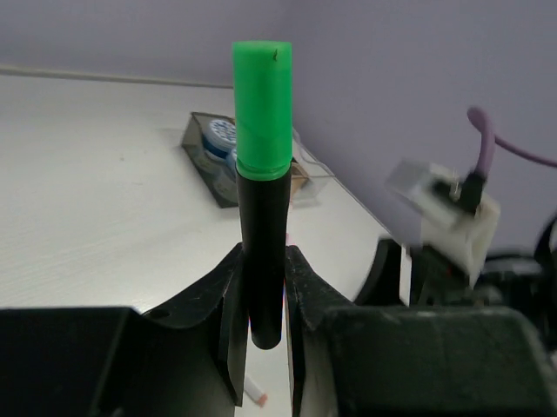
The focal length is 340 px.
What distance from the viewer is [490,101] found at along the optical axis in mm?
641

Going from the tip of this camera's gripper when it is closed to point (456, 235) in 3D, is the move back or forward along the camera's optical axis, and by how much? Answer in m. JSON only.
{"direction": "forward", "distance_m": 0.055}

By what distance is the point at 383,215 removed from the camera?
32.23 inches

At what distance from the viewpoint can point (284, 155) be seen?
0.09 metres

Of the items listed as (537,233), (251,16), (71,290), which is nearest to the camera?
(71,290)

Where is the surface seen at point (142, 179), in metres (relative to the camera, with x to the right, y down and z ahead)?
(-0.194, -0.048, 0.476)

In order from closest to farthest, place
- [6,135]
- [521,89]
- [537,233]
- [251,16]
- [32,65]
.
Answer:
[6,135]
[32,65]
[521,89]
[537,233]
[251,16]

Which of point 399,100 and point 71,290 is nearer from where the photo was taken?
point 71,290

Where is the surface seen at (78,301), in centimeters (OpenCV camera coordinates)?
(-19.2, 8.4, 32.1)

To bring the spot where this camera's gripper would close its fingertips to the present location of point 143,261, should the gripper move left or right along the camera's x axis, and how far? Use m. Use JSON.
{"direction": "left", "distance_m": 0.151}

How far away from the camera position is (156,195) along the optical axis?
1.537 feet

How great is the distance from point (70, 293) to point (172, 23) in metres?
0.55

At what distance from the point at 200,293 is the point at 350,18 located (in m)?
0.82

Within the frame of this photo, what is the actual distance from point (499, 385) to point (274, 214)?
3.11 inches

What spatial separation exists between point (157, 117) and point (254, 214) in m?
0.56

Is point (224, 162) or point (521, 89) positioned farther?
point (521, 89)

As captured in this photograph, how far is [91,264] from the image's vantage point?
13.91 inches

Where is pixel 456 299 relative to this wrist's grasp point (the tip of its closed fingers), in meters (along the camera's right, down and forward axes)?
(0.105, 0.033, 0.042)

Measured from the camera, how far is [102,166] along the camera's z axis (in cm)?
45.4

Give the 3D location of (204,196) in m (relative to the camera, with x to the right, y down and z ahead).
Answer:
(-0.116, -0.025, 0.521)

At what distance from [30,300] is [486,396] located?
1.210ft

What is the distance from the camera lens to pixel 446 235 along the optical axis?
0.694ft

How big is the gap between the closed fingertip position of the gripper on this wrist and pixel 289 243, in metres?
0.40

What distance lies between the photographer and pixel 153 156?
1.713ft

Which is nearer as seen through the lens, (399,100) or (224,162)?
(224,162)

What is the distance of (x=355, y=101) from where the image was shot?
2.586 ft

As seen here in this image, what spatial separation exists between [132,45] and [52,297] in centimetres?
50.1
